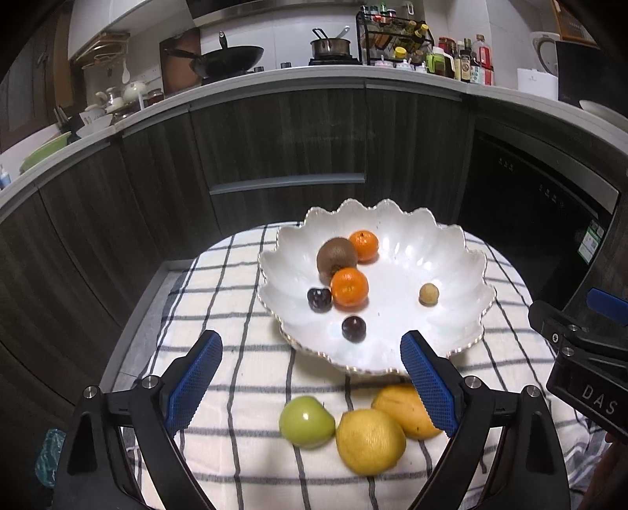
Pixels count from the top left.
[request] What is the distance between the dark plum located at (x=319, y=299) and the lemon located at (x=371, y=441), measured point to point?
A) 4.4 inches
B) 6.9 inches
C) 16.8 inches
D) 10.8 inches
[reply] B
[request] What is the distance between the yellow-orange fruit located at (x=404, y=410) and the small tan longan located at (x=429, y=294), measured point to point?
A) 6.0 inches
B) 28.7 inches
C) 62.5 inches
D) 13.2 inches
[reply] A
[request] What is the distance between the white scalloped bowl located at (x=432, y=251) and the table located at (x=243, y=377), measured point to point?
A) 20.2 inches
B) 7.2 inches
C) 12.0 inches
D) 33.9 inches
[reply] C
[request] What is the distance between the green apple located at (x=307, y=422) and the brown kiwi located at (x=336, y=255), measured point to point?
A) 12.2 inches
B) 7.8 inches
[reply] B
